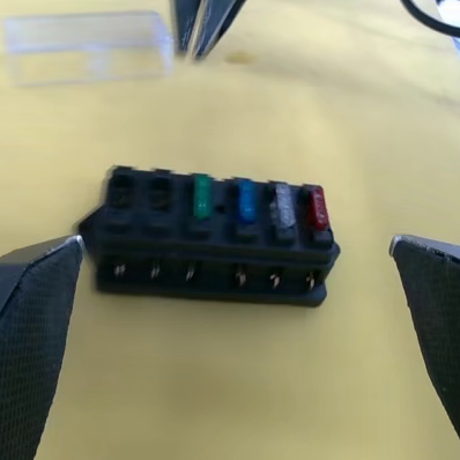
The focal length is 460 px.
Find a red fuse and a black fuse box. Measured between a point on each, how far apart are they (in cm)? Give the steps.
Red fuse: pixel (317, 207), depth ~ 17.8 cm
Black fuse box: pixel (197, 236), depth ~ 16.9 cm
Gap in the image plane ~ 4.8 cm
Depth gap = 17.8 - 16.9 = 0.9 cm
Straight-line distance = sqrt(gap in the image plane**2 + depth gap**2) = sqrt(4.8**2 + 0.9**2) = 4.9 cm
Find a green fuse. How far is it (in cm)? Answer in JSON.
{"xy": [201, 182], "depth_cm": 17.8}
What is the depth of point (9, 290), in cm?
6.8
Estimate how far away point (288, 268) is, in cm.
17.7
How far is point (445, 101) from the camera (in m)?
0.31
